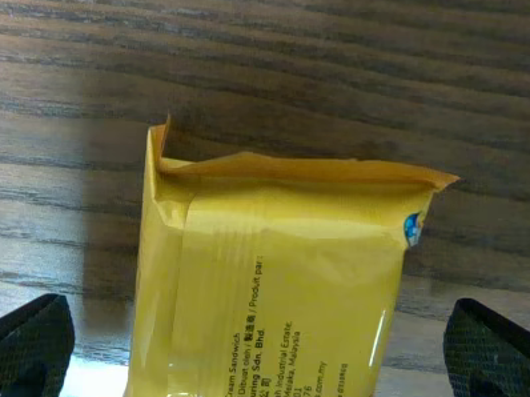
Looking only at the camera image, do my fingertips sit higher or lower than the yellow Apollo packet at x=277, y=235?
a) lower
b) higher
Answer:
a) lower
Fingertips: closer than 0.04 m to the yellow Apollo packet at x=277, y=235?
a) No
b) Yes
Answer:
b) Yes
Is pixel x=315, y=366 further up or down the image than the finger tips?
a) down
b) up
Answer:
a) down
